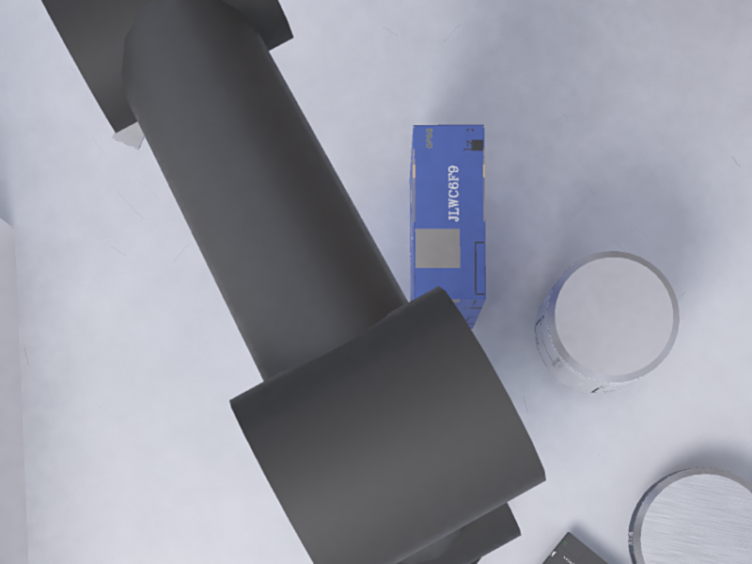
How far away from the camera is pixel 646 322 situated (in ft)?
3.856

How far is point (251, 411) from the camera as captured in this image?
731mm

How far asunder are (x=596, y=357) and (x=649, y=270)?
57mm

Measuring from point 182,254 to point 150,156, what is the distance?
6.4 centimetres

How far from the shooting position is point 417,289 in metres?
1.109

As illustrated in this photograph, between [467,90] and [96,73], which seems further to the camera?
[467,90]

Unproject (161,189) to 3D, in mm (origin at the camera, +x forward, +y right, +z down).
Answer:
(1297, -132, -57)

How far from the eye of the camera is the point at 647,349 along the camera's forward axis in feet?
3.851

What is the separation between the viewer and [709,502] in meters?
1.239

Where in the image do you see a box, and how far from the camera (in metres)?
[448, 214], 1.113 metres

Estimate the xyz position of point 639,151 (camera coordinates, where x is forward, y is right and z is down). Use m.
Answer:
(1.298, 0.162, -0.080)

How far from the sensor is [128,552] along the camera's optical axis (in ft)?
4.174

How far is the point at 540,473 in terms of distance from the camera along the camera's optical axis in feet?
2.417

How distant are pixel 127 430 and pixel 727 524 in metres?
0.363

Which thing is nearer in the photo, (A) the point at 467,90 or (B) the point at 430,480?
(B) the point at 430,480

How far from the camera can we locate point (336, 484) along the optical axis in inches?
28.09

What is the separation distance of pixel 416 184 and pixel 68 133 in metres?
0.284

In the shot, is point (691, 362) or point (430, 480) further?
point (691, 362)
